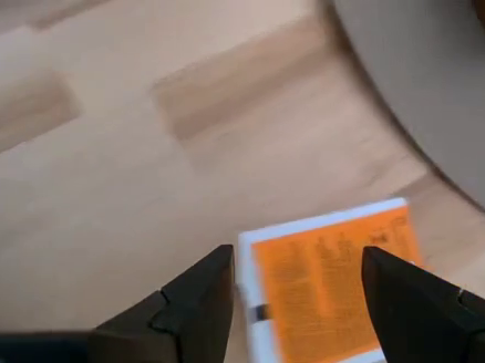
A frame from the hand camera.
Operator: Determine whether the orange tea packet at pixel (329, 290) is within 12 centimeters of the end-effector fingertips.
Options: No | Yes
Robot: Yes
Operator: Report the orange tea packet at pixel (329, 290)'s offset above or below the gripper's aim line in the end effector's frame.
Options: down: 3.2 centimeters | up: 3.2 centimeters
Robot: down: 3.2 centimeters
